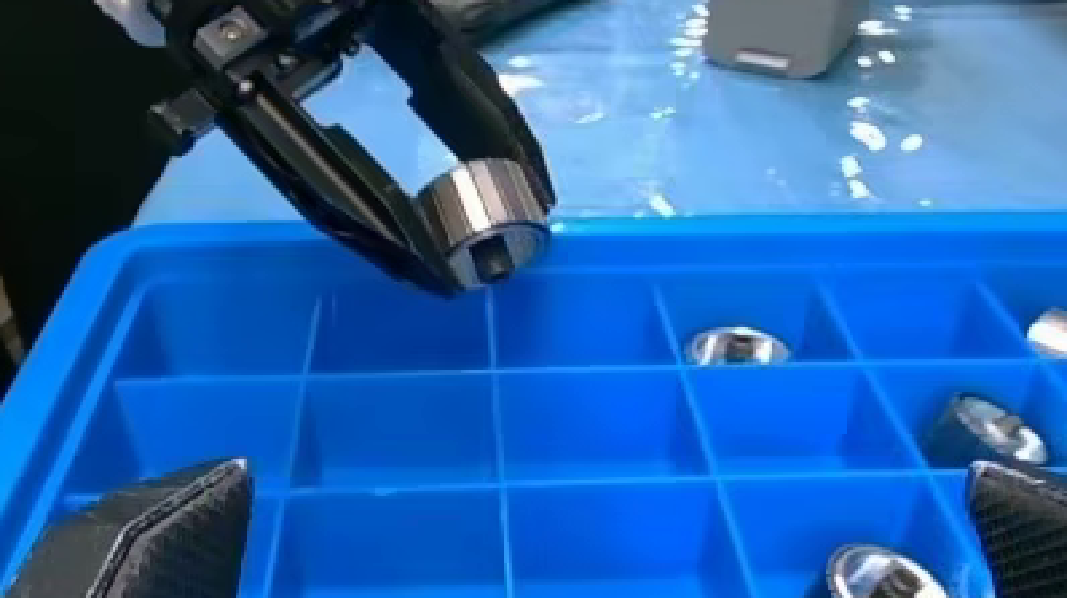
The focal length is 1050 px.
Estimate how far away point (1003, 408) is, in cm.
30.1
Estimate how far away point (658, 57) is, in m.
0.637
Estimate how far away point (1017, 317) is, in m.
0.338
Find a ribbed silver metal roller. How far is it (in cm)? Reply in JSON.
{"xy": [483, 210], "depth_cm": 26.6}
